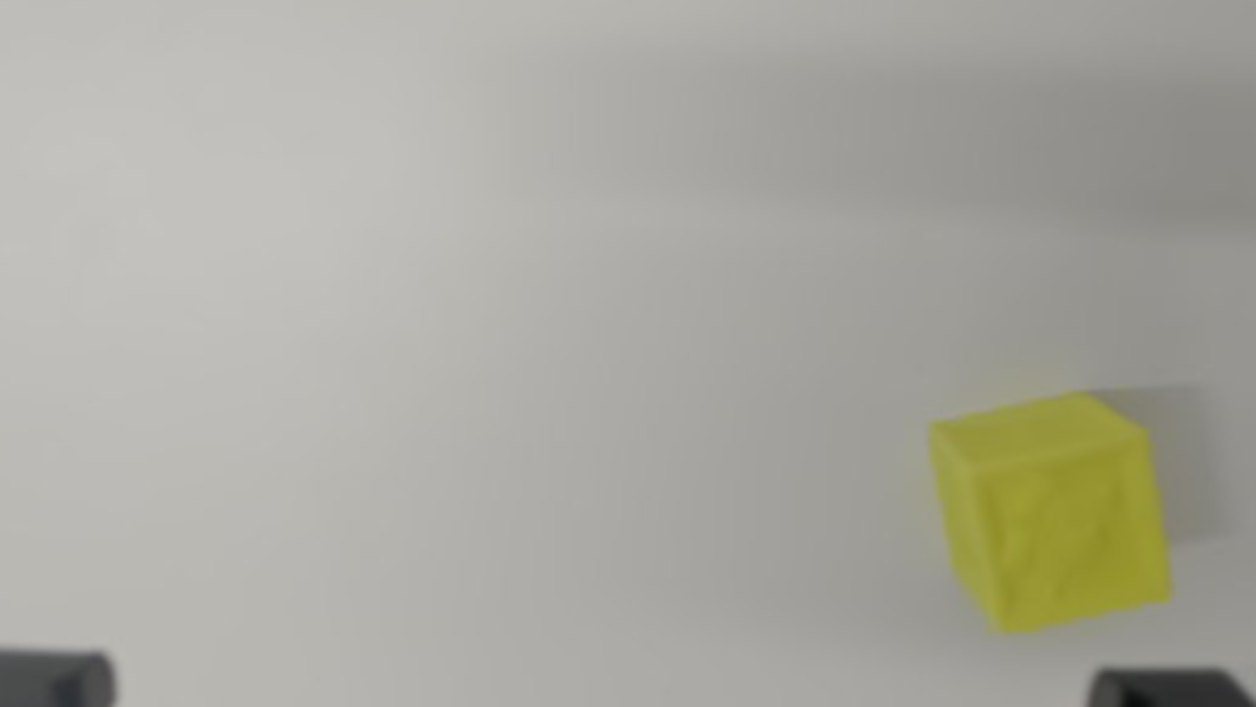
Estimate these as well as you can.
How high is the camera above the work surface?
about 40.9 cm
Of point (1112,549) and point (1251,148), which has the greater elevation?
point (1112,549)
